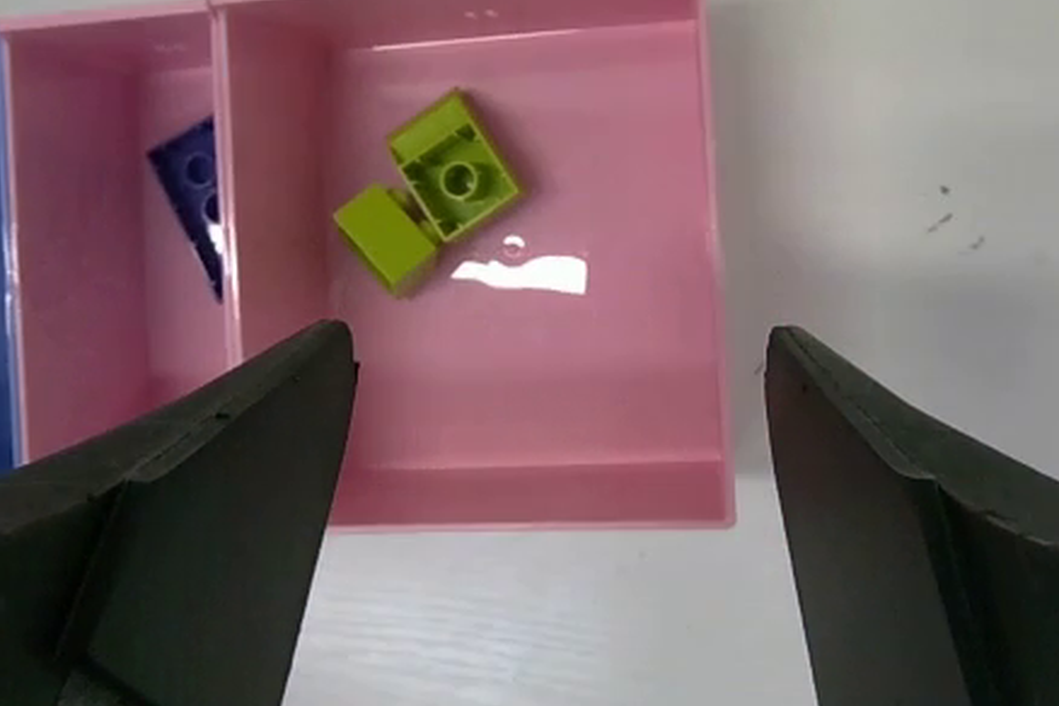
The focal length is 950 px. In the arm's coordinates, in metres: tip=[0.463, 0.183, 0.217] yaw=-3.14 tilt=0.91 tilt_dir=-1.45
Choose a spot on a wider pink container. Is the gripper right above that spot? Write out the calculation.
Wider pink container: pixel (523, 402)
Spot straight below the gripper: (656, 297)
Error right in the picture: about -0.049 m
Error up in the picture: about -0.039 m
Picture right, in the arm's axes = (cos(yaw), sin(yaw)) = (cos(-3.14), sin(-3.14)) = (-1.000, -0.002)
Picture up, in the arm's axes = (-sin(yaw), cos(yaw)) = (0.002, -1.000)
Move = error right * picture right + error up * picture up = -0.049 * (-1.000, -0.002) + (-0.039) * (0.002, -1.000) = (0.049, 0.039) m
Target = tip + move = (0.463, 0.183) + (0.049, 0.039) = (0.512, 0.222) m
Distance to move = sqrt(0.049^2 + 0.039^2) = 0.063 m
Lined up (within 0.02 m)? 0.063 >= 0.02, so no
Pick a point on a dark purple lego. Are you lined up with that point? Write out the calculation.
Dark purple lego: pixel (192, 199)
Spot straight below the gripper: (656, 297)
Error right in the picture: about -0.172 m
Error up in the picture: about 0.034 m
Picture right, in the arm's axes = (cos(yaw), sin(yaw)) = (cos(-3.14), sin(-3.14)) = (-1.000, -0.002)
Picture up, in the arm's axes = (-sin(yaw), cos(yaw)) = (0.002, -1.000)
Move = error right * picture right + error up * picture up = -0.172 * (-1.000, -0.002) + 0.034 * (0.002, -1.000) = (0.172, -0.034) m
Target = tip + move = (0.463, 0.183) + (0.172, -0.034) = (0.635, 0.149) m
Distance to move = sqrt(0.172^2 + (-0.034)^2) = 0.175 m
Lined up (within 0.02 m)? 0.175 >= 0.02, so no
